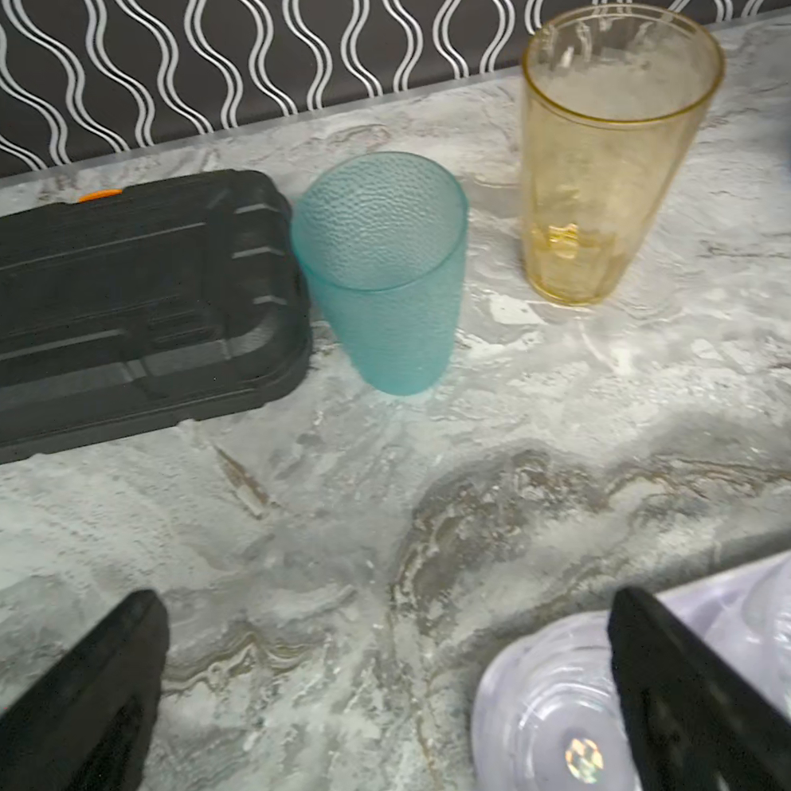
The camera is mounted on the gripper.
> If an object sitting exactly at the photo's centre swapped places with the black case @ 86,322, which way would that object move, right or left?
Left.
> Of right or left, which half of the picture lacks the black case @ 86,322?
Right.
